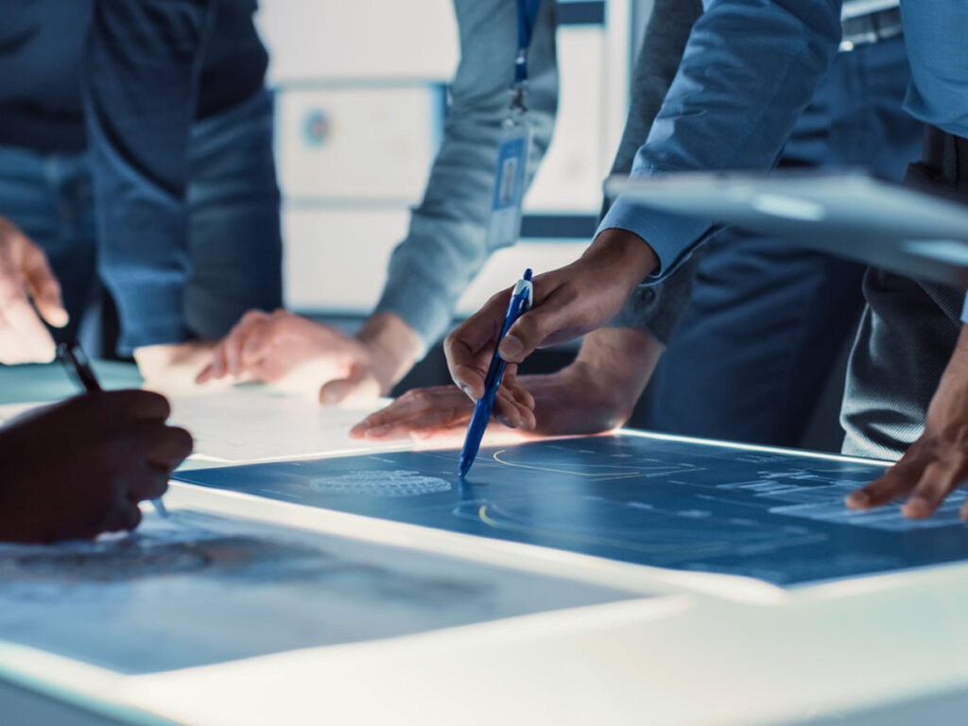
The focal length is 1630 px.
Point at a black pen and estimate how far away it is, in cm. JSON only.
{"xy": [88, 384], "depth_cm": 91.8}
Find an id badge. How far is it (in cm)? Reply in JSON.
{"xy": [509, 185], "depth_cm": 137.9}
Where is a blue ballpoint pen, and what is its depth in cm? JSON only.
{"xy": [494, 373], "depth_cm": 103.7}
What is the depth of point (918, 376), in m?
1.21
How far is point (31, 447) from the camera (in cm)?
83.0
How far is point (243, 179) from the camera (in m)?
1.86
